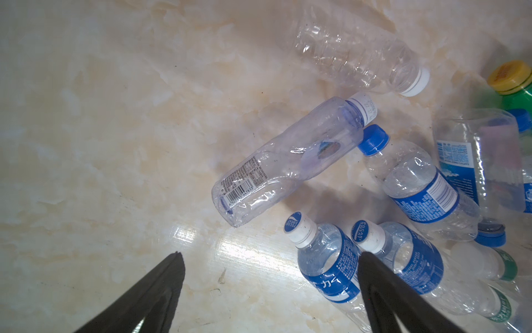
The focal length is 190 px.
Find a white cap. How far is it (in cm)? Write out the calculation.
Pixel: (300, 228)
Edges: (290, 239), (310, 219)
Apparent span = √((310 - 290)² + (239 - 219)²) = 28 px
Real span ≈ 2.9 cm
Depth = focal length × real span / apparent span = 190 × 2.9 / 28 = 19.7 cm
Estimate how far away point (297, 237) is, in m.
0.192
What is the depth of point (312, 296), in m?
0.258
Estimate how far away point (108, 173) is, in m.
0.204
